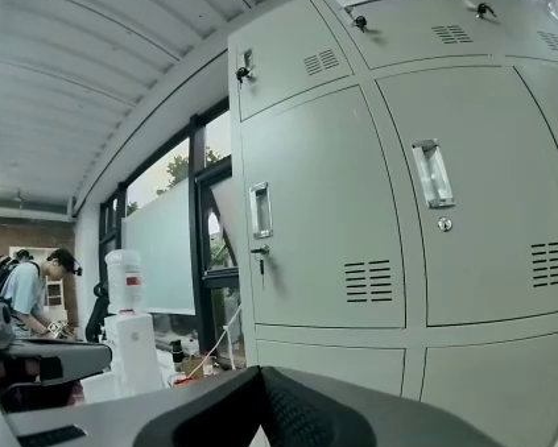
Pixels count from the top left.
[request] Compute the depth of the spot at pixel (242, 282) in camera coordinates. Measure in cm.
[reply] Approximately 38.5 centimeters.
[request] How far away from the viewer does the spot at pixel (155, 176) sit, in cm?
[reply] Approximately 224.4 centimeters.
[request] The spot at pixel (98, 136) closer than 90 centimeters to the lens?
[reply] No.
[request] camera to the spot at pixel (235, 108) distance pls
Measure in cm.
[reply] Approximately 49.6 centimeters.
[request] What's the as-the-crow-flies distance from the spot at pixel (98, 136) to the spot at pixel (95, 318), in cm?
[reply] Approximately 233.8 centimeters.
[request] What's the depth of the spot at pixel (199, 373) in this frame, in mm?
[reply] Approximately 1025 millimeters.
